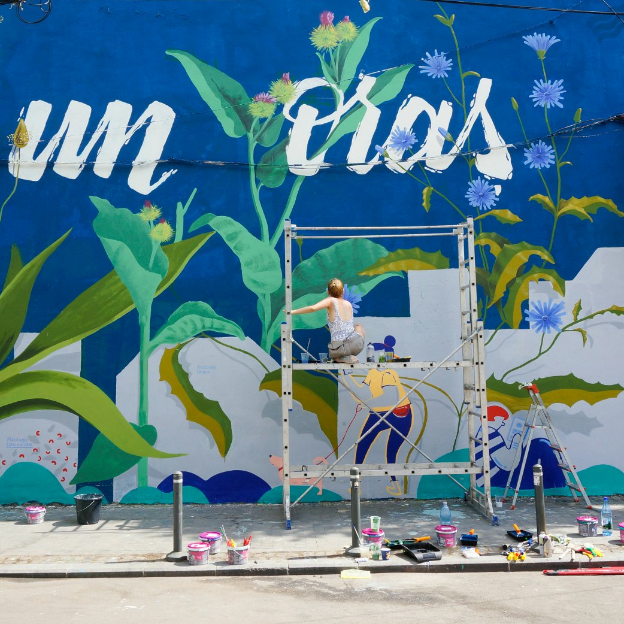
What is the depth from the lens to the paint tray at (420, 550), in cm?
699.2
